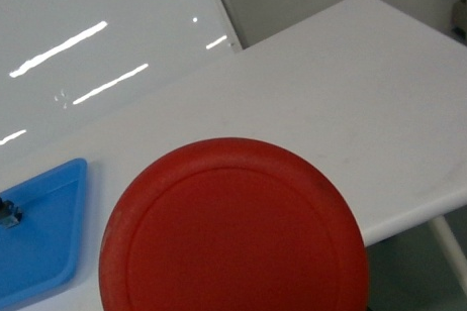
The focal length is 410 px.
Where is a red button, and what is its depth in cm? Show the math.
Pixel: (234, 277)
Edges: (99, 264), (367, 264)
Size in the image = 367 − 99 = 268 px
Actual size ≈ 4.3 cm
Depth = focal length × actual size ÷ size in the image = 410 × 4.3 ÷ 268 = 6.6 cm
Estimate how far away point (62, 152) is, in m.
0.803
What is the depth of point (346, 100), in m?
0.575
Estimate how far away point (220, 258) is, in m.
0.065
